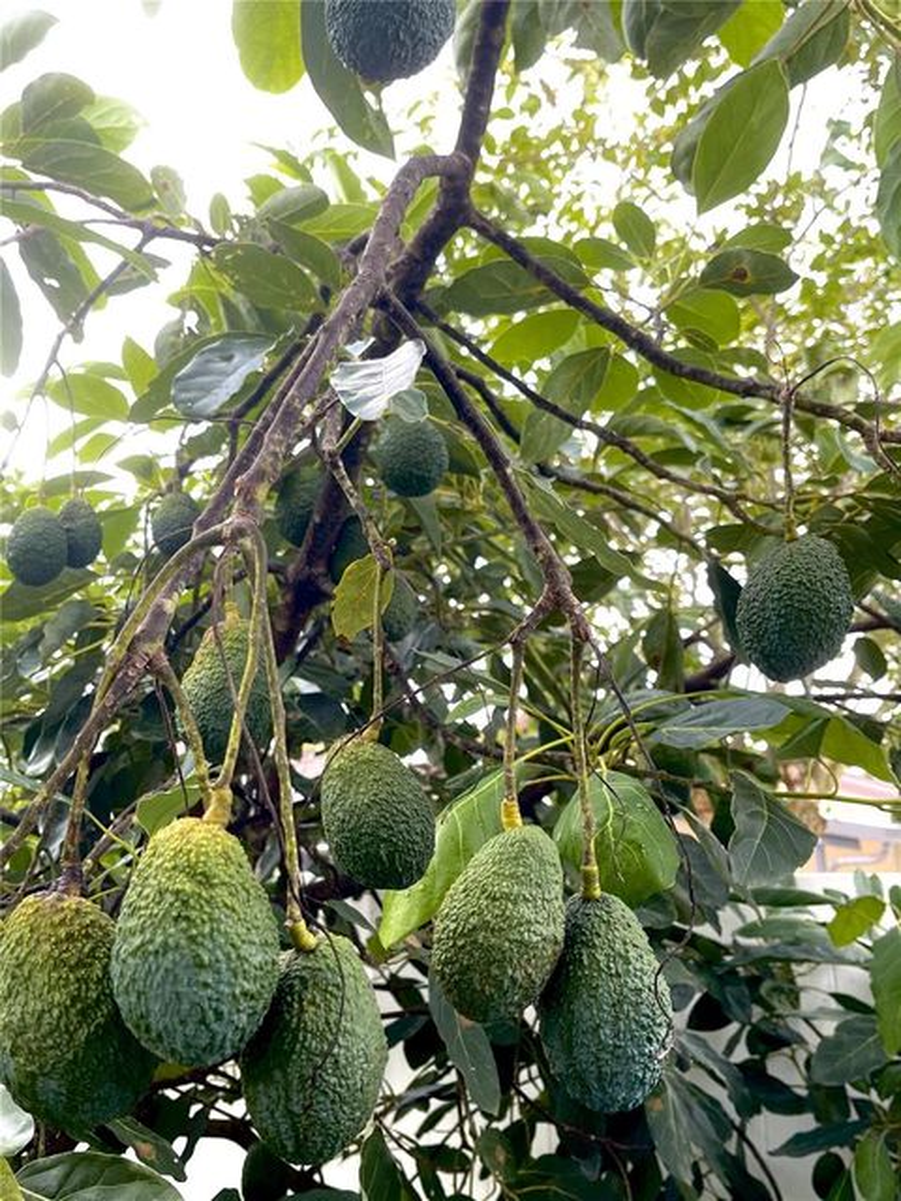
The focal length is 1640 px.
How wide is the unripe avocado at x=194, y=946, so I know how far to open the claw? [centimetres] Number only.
6.1
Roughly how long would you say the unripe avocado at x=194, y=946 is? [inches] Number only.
3.6
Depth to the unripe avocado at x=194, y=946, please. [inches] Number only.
23.8
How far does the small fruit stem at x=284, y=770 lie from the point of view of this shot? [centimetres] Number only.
61.6
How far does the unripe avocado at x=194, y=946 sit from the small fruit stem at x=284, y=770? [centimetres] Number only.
7.2
